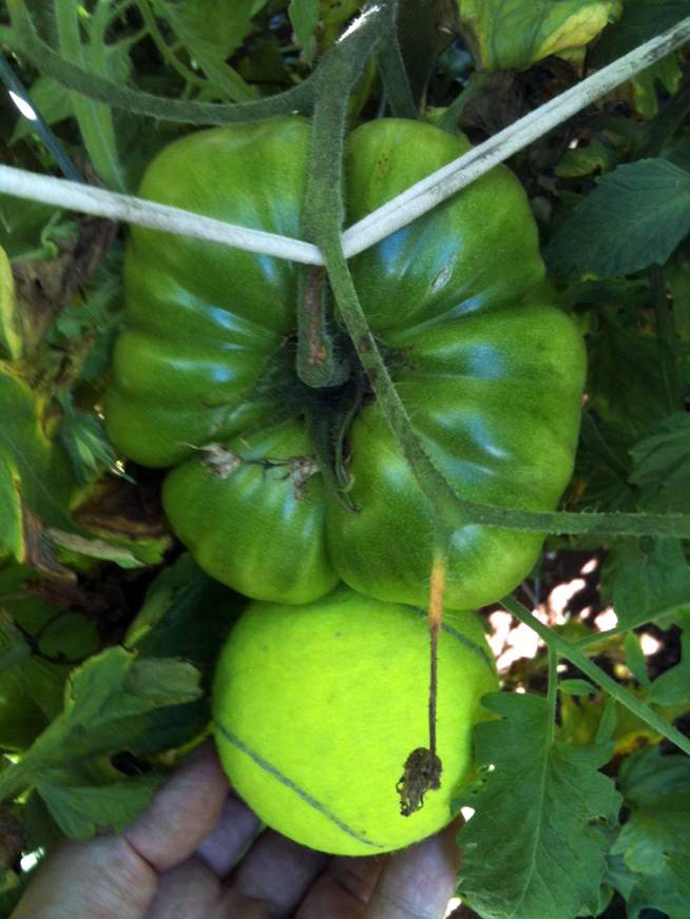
Give me the depth of the spot at pixel <465, 723>. (Unit: millimetres) A rough figure will do. Say it as you would aloud.
=> three hundred forty-one millimetres
In three-dimensional space, how far apart are the tennis ball at <346, 716> and the giant green tomato at <422, 333> in millimetres? A rough figure will do. Say it as you would aloud.
=> ninety millimetres
Of the two, the spot at pixel <445, 89> and the giant green tomato at <422, 333>, which one is farther back?
=> the spot at pixel <445, 89>
For the log: distance between the tomato plant leaf at <110, 708> and the spot at pixel <293, 779> in millimetres? A rough figure will do. Say it as you would aloud.
=> forty-nine millimetres
